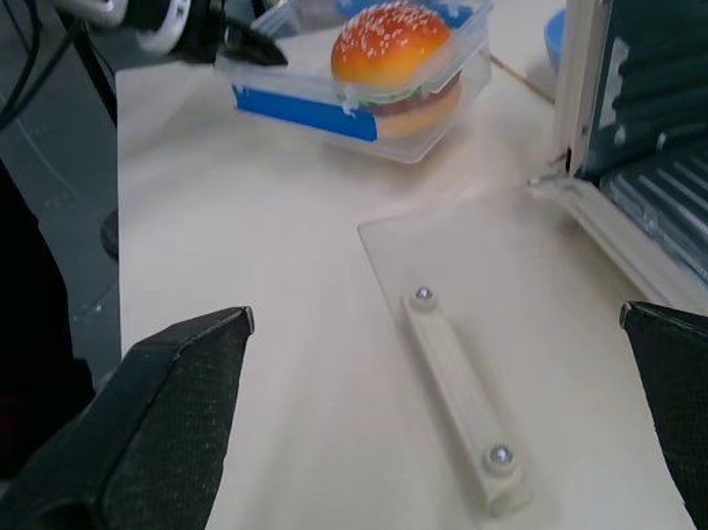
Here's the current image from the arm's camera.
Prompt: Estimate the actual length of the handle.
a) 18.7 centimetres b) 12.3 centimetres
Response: b

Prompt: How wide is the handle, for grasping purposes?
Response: 2.2 centimetres

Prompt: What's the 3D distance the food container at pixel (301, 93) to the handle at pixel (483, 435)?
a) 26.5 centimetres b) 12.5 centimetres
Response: a

